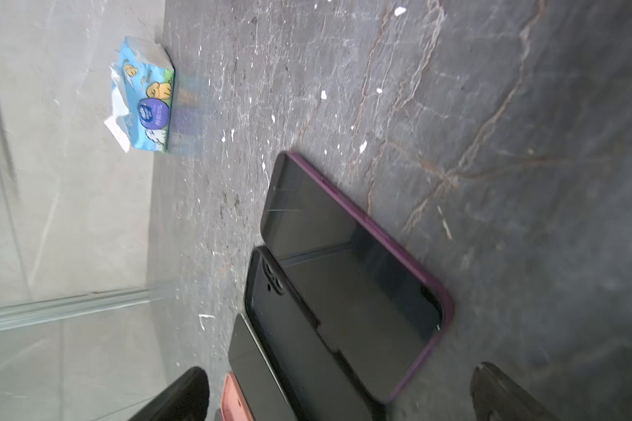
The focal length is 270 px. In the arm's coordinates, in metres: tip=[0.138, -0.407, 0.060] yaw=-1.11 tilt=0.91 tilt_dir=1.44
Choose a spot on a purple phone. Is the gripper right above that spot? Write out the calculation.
Purple phone: pixel (382, 307)
Where the gripper would land: (411, 346)
Error right in the image ≈ -0.017 m
Error up in the image ≈ 0.014 m
Image right, in the arm's axes = (cos(yaw), sin(yaw)) = (cos(-1.11), sin(-1.11)) = (0.445, -0.896)
Image up, in the arm's axes = (-sin(yaw), cos(yaw)) = (0.896, 0.445)
Move = error right * image right + error up * image up = -0.017 * (0.445, -0.896) + 0.014 * (0.896, 0.445) = (0.005, 0.021) m
New position = tip + move = (0.138, -0.407) + (0.005, 0.021) = (0.143, -0.386) m
Length of the move = sqrt(0.005^2 + 0.021^2) = 0.022 m
Lined up (within 0.02 m)? 0.022 >= 0.02, so no
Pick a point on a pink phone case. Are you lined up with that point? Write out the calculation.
Pink phone case: pixel (415, 267)
Where the gripper would land: (411, 346)
Error right in the image ≈ 0.003 m
Error up in the image ≈ 0.034 m
Image right, in the arm's axes = (cos(yaw), sin(yaw)) = (cos(-1.11), sin(-1.11)) = (0.445, -0.896)
Image up, in the arm's axes = (-sin(yaw), cos(yaw)) = (0.896, 0.445)
Move = error right * image right + error up * image up = 0.003 * (0.445, -0.896) + 0.034 * (0.896, 0.445) = (0.032, 0.012) m
New position = tip + move = (0.138, -0.407) + (0.032, 0.012) = (0.170, -0.395) m
Length of the move = sqrt(0.032^2 + 0.012^2) = 0.034 m
Lined up (within 0.02 m)? 0.034 >= 0.02, so no
